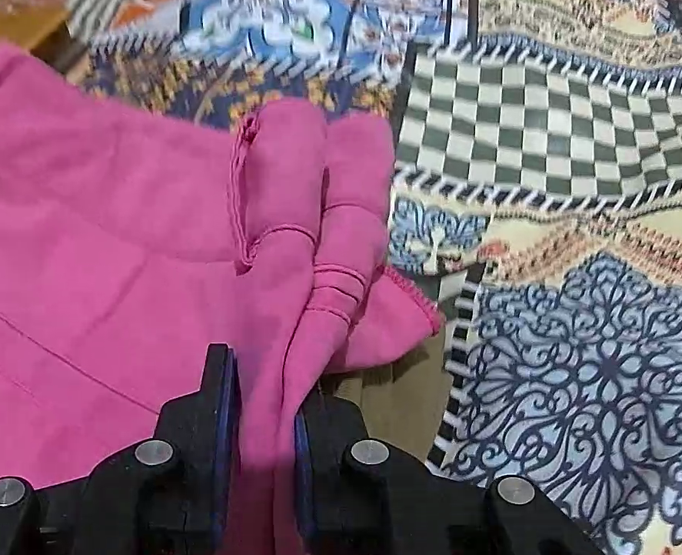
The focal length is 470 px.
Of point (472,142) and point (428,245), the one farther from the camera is point (472,142).
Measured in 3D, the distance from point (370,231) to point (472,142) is 15.6 centimetres.
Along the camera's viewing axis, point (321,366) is 10.2 centimetres out.
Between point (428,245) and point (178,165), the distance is 11.7 centimetres.
